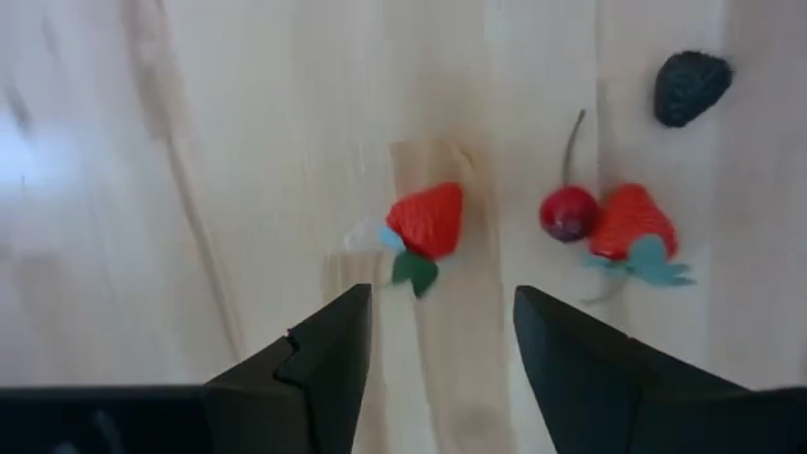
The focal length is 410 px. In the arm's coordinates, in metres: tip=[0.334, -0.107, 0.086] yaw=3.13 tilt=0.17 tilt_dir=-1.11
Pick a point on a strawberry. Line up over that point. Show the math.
Strawberry: pixel (426, 221)
Spot straight below the gripper: (444, 249)
Gap right in the image: about -0.007 m
Gap up in the image: about 0.012 m
Image right, in the arm's axes = (cos(yaw), sin(yaw)) = (cos(3.13), sin(3.13)) = (-1.000, 0.012)
Image up, in the arm's axes = (-sin(yaw), cos(yaw)) = (-0.012, -1.000)
Move = gap right * image right + gap up * image up = -0.007 * (-1.000, 0.012) + 0.012 * (-0.012, -1.000) = (0.007, -0.012) m
Target = tip + move = (0.334, -0.107) + (0.007, -0.012) = (0.341, -0.119) m
Distance to move = sqrt(0.007^2 + (-0.012)^2) = 0.014 m
Already lined up (within 0.02 m)? 0.014 < 0.02, so yes
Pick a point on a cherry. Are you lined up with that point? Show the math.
Cherry: pixel (569, 211)
Spot straight below the gripper: (444, 249)
Gap right in the image: about 0.051 m
Gap up in the image: about 0.016 m
Image right, in the arm's axes = (cos(yaw), sin(yaw)) = (cos(3.13), sin(3.13)) = (-1.000, 0.012)
Image up, in the arm's axes = (-sin(yaw), cos(yaw)) = (-0.012, -1.000)
Move = gap right * image right + gap up * image up = 0.051 * (-1.000, 0.012) + 0.016 * (-0.012, -1.000) = (-0.051, -0.015) m
Target = tip + move = (0.334, -0.107) + (-0.051, -0.015) = (0.283, -0.122) m
Distance to move = sqrt((-0.051)^2 + (-0.015)^2) = 0.053 m
Lined up (within 0.02 m)? 0.053 >= 0.02, so no
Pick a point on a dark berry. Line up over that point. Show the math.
Dark berry: pixel (692, 87)
Spot straight below the gripper: (444, 249)
Gap right in the image: about 0.092 m
Gap up in the image: about 0.063 m
Image right, in the arm's axes = (cos(yaw), sin(yaw)) = (cos(3.13), sin(3.13)) = (-1.000, 0.012)
Image up, in the arm's axes = (-sin(yaw), cos(yaw)) = (-0.012, -1.000)
Move = gap right * image right + gap up * image up = 0.092 * (-1.000, 0.012) + 0.063 * (-0.012, -1.000) = (-0.093, -0.062) m
Target = tip + move = (0.334, -0.107) + (-0.093, -0.062) = (0.241, -0.169) m
Distance to move = sqrt((-0.093)^2 + (-0.062)^2) = 0.112 m
Already lined up (within 0.02 m)? 0.112 >= 0.02, so no
